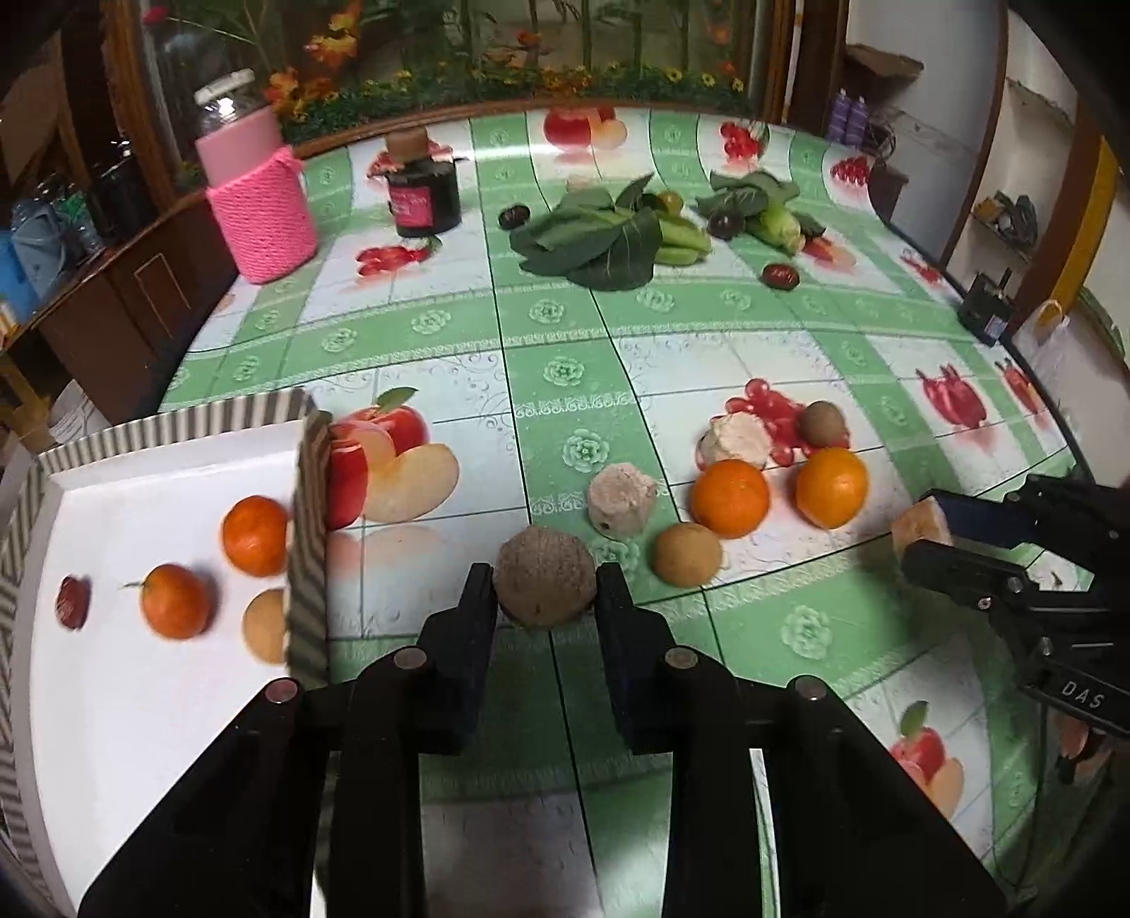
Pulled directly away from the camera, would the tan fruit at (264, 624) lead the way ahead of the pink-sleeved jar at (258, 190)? No.
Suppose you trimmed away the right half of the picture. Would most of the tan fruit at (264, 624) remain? Yes.
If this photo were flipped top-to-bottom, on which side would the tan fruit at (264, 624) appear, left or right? Left.
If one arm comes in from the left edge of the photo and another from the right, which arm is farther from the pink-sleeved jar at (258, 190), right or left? Right.
